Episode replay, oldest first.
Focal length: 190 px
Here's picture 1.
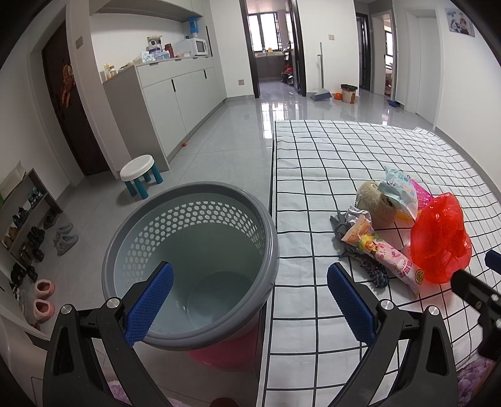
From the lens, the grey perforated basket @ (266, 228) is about 23.5 cm away.
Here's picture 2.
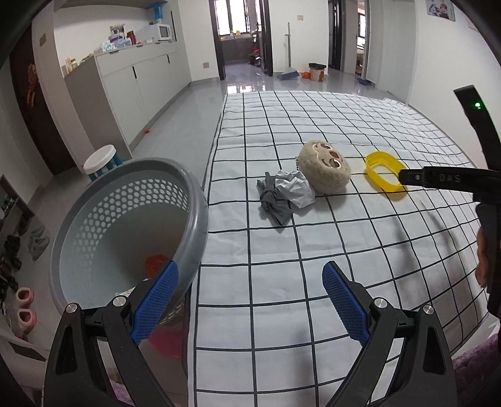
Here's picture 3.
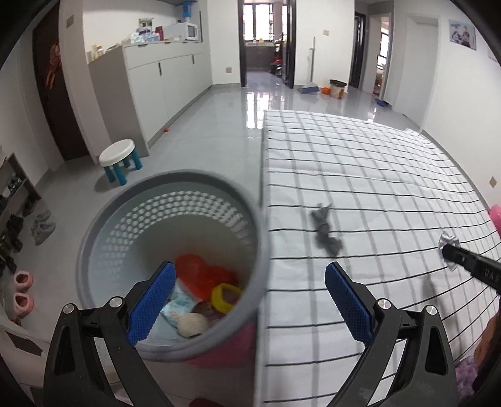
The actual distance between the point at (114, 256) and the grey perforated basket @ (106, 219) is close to 6.5 cm.
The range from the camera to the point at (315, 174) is 31.0 cm.
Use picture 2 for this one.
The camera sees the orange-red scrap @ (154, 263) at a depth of 34.2 cm.
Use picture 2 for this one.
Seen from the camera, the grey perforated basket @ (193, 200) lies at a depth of 19.7 cm.
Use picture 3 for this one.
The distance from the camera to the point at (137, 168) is 110.7 cm.
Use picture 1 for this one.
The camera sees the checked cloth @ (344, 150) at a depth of 39.9 cm.
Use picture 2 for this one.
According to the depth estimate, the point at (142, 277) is 37.3 cm from the camera.
